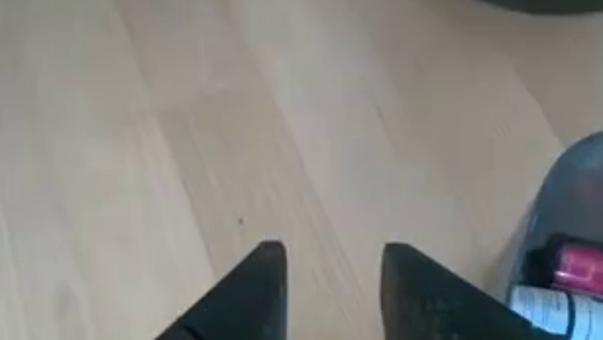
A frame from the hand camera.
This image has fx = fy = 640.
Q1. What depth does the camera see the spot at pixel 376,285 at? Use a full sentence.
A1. Relative to the camera, the spot at pixel 376,285 sits at a depth of 232mm.

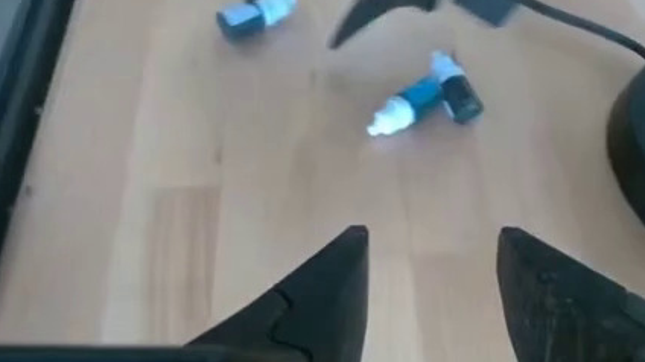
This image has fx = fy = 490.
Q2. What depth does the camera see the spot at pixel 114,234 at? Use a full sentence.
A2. Relative to the camera, the spot at pixel 114,234 sits at a depth of 248mm.

